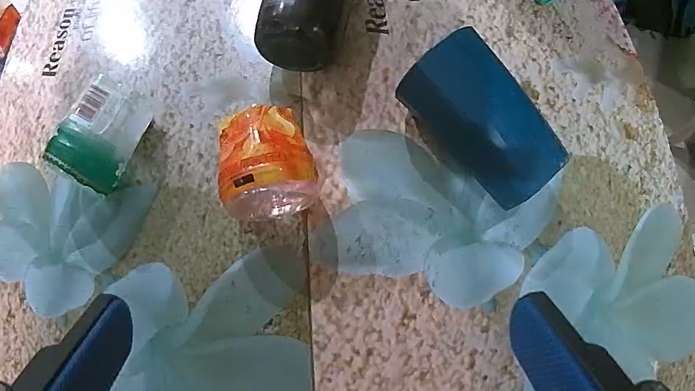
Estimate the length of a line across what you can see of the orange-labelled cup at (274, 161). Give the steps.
Real span ~ 5.8 cm
Edge pixels: (218, 164), (314, 160)
Span in pixels = sqrt((314 - 218)**2 + (164 - 160)**2) = 96 px
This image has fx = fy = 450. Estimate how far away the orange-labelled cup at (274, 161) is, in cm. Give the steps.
Distance = focal length * real span / span in pixels = 450 * 5.8 / 96 = 27.2 cm
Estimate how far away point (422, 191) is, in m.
0.315
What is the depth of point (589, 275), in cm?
28.4
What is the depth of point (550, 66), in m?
0.349
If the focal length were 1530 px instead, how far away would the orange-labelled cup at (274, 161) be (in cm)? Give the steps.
Distance = focal length * real span / span in pixels = 1530 * 5.8 / 96 = 92.4 cm
